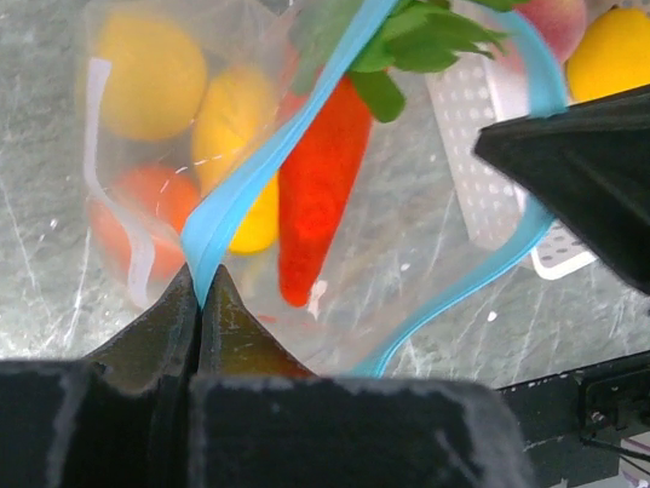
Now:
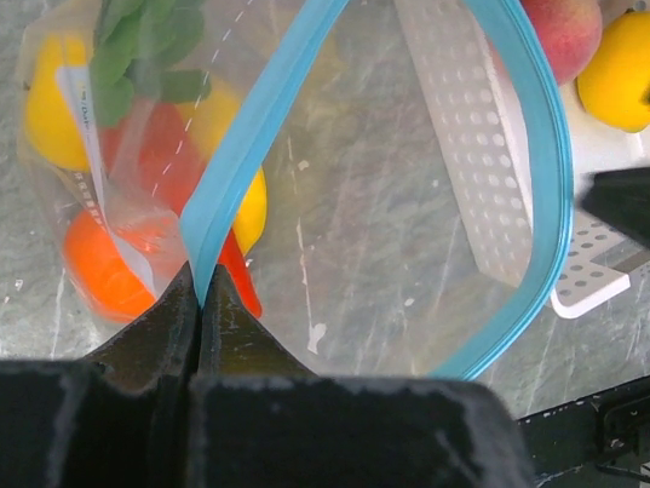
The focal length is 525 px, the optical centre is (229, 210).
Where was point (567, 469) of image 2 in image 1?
[549, 438]
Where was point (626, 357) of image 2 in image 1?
[609, 336]
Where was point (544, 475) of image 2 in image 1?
[528, 442]
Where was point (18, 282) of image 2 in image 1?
[53, 222]
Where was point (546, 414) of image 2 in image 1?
[531, 384]
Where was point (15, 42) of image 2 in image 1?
[62, 8]
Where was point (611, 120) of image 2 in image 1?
hidden
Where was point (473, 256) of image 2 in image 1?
[466, 228]
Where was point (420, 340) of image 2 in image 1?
[414, 304]
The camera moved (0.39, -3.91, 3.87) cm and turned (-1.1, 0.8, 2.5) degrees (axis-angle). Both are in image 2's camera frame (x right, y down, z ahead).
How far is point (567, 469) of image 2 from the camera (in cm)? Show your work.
In image 1: (549, 438)
Lens distortion: small
Without the rotation = (549, 438) rotated by (1.1, -0.8, -2.5) degrees = (546, 411)
Parallax in y = 411 - 469 = -58 px
Pixels from centre = 411 - 210 = 201 px
Depth = (focal length × move down - pixels from centre × move ahead) / parallax = (525 × (-3.91) - 201 × 3.87) / (-58) = (-2052.75 - 777.87) / (-58) = -2830.62 / (-58) = 48.8 cm
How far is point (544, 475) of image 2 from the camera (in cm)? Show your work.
In image 1: (528, 442)
Lens distortion: small
Without the rotation = (528, 442) rotated by (1.1, -0.8, -2.5) degrees = (525, 415)
Parallax in y = 415 - 475 = -60 px
Pixels from centre = 415 - 210 = 205 px
Depth = (focal length × move down - pixels from centre × move ahead) / parallax = (525 × (-3.91) - 205 × 3.87) / (-60) = (-2052.75 - 793.35) / (-60) = -2846.1 / (-60) = 47.4 cm
